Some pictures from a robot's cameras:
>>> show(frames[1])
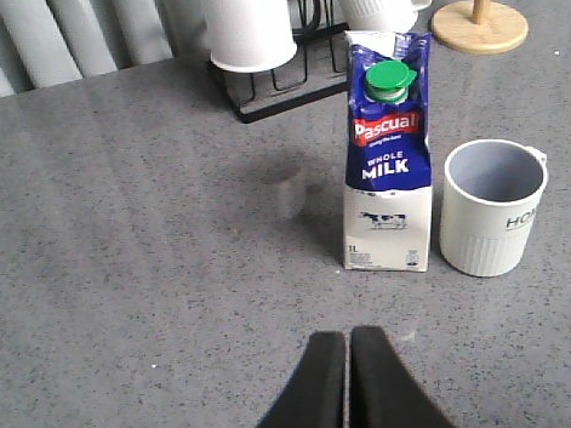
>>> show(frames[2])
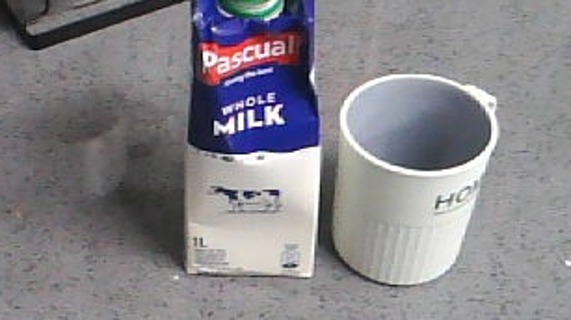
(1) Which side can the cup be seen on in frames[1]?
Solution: right
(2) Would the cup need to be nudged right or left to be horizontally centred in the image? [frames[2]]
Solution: left
